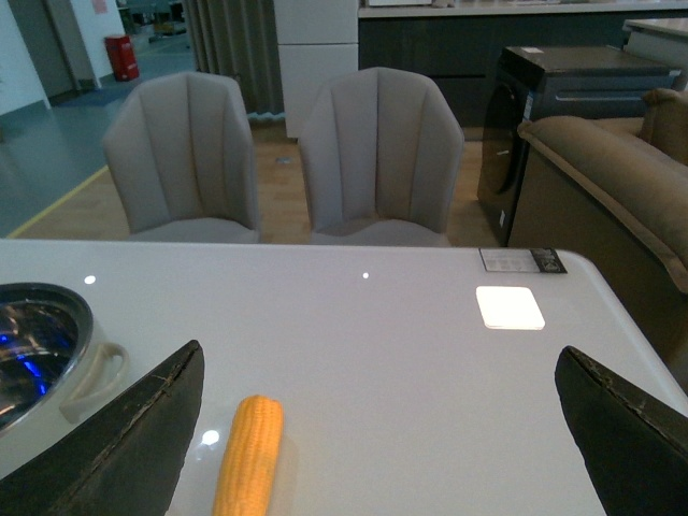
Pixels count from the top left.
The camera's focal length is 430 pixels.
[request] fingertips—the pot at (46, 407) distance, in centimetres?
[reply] 35.9
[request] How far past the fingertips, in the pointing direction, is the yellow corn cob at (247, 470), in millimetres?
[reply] 159
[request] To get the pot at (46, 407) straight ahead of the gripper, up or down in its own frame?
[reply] down
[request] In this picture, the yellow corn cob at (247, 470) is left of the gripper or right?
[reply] left
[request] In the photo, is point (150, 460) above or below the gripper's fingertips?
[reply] below
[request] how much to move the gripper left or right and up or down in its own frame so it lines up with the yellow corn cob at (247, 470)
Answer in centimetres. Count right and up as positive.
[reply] (-9.4, -27.9)
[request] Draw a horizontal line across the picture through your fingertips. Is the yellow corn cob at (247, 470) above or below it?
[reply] below
